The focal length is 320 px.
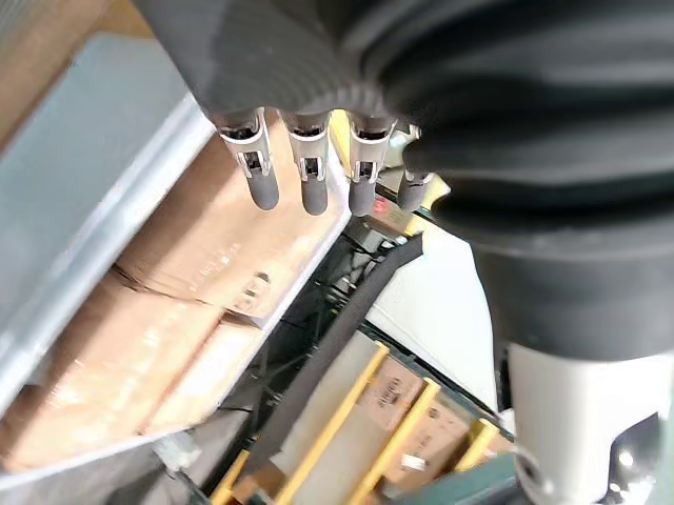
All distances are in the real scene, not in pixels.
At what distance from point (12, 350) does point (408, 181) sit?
1.187ft

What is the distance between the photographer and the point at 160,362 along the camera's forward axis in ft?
1.33

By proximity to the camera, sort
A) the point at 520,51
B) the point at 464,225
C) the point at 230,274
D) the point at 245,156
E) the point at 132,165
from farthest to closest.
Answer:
the point at 230,274 > the point at 132,165 > the point at 245,156 > the point at 464,225 > the point at 520,51

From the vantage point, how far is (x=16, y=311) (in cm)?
28.4

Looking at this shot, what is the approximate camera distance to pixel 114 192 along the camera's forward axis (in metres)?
0.28

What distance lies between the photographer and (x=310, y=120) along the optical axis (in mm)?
115

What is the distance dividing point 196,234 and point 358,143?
259 mm

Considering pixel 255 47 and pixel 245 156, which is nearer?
pixel 255 47

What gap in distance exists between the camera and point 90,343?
0.990 ft

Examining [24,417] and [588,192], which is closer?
[588,192]

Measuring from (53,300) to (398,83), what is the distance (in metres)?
0.35

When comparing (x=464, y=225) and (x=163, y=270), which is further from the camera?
(x=163, y=270)

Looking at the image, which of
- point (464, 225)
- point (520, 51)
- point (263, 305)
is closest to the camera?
point (520, 51)

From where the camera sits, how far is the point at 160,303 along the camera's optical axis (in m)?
0.34

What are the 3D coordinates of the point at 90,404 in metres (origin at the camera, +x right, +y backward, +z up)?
(-0.277, -0.340, -0.151)

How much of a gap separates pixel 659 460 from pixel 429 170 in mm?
74

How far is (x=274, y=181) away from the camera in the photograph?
0.534ft

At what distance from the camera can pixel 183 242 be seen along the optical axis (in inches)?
12.67

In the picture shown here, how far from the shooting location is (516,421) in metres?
0.07

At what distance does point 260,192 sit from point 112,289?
9.59 inches

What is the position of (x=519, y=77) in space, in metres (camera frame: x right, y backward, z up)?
(0.024, -0.044, 0.026)

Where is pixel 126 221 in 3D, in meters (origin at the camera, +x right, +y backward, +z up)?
(-0.202, -0.290, 0.039)

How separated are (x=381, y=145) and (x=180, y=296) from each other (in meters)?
0.32
